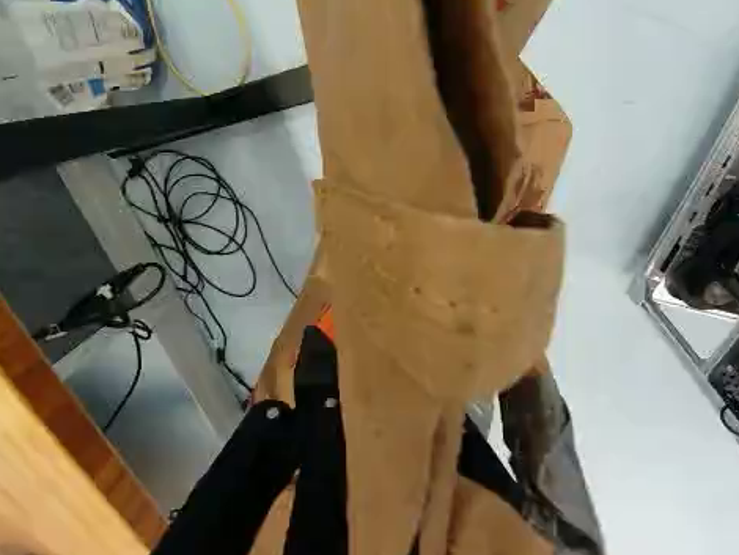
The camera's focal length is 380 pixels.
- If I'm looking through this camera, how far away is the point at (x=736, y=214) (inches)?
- 25 inches
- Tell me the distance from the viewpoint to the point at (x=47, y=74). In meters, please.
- 0.61 meters
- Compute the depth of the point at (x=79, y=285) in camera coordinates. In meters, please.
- 0.85 meters
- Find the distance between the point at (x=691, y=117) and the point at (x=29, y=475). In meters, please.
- 0.98 meters
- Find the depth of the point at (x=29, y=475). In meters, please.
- 0.24 meters
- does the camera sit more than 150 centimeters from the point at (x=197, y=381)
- No
